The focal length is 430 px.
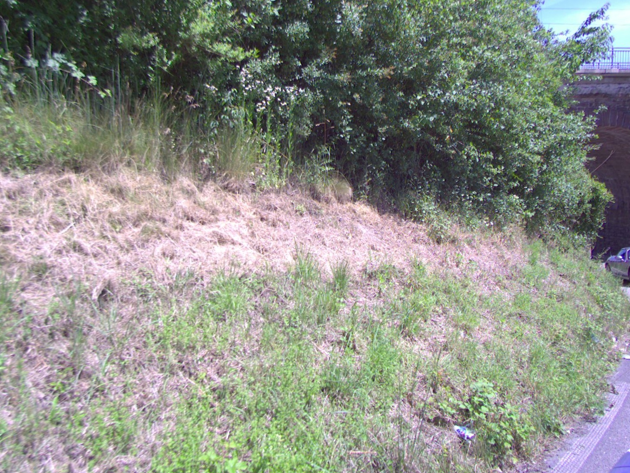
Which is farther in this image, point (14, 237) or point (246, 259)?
point (246, 259)

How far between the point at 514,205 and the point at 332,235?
268 inches

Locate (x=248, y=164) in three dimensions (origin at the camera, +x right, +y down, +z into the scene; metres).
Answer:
(-0.74, -0.77, 4.78)

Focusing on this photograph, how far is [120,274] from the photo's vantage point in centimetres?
259

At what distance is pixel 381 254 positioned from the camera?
182 inches

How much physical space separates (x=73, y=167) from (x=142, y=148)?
66cm

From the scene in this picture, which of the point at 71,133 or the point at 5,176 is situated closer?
the point at 5,176

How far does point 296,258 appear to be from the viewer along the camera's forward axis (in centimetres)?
364

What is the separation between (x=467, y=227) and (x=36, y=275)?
6258 mm

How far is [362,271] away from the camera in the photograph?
4.15 metres

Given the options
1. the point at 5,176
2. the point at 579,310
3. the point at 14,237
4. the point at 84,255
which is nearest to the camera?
the point at 14,237

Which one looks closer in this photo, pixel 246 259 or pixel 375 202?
pixel 246 259

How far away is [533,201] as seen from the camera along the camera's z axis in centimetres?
951

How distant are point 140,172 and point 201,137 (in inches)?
37.0

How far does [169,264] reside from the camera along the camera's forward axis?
2.88 m

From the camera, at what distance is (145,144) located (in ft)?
12.8

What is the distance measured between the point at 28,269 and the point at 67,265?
203 mm

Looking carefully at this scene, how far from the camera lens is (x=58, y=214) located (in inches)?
112

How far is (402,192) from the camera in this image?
7085mm

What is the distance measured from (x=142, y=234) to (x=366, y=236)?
105 inches

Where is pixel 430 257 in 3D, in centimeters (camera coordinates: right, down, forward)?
(144, 25, 548)

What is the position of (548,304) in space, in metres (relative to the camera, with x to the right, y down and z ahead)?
(3.12, 0.87, 5.96)

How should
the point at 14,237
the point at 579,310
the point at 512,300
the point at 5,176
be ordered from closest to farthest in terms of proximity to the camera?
the point at 14,237
the point at 5,176
the point at 512,300
the point at 579,310
